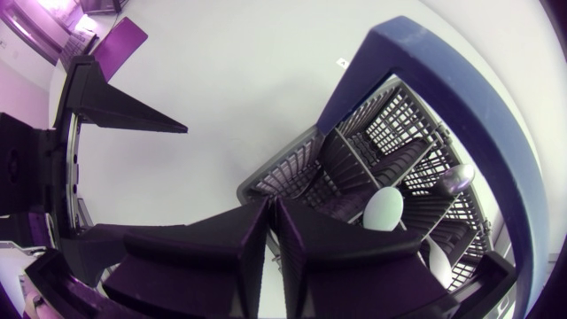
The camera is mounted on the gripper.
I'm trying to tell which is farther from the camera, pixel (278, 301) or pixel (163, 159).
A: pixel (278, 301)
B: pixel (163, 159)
B: pixel (163, 159)
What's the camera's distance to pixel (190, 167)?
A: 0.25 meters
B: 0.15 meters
A: 0.25 meters
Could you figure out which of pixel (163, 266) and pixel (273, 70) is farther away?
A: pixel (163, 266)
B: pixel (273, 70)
B: pixel (273, 70)
